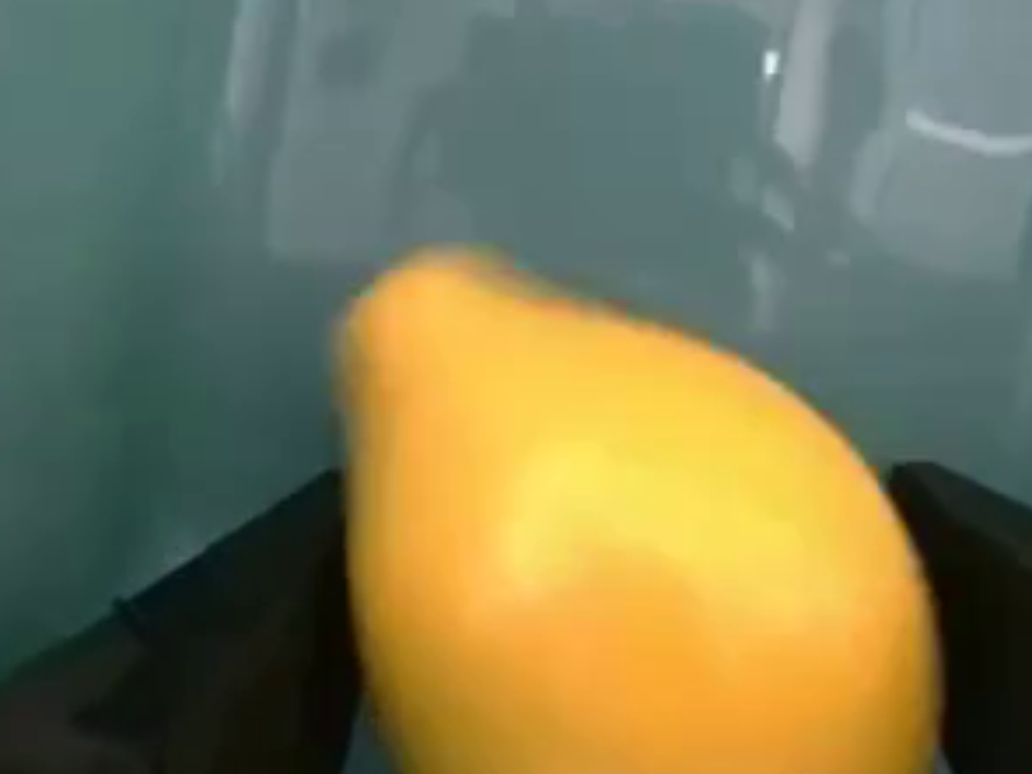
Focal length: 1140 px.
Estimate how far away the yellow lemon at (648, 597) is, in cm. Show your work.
Actual size ≈ 4.4 cm
Endpoints: (351, 597), (928, 597)
Size in pixels = 928 − 351 = 577 px
Distance from the camera = focal length × actual size / size in pixels = 1140 × 4.4 / 577 = 8.7 cm
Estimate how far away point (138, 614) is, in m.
0.073
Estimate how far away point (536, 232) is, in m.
0.115
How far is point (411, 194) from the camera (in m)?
0.115
